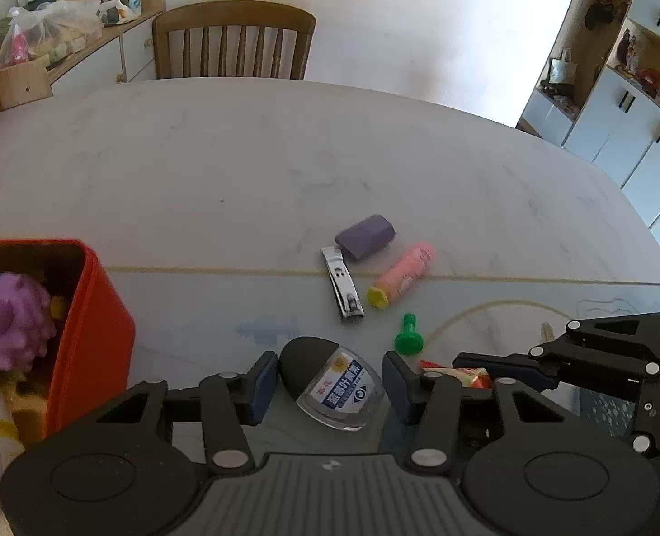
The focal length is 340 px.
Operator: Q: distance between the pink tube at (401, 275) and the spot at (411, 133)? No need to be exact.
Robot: 8 inches.
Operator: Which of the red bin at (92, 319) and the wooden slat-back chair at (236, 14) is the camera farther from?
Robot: The wooden slat-back chair.
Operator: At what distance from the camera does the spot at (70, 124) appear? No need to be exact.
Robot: 11 inches.
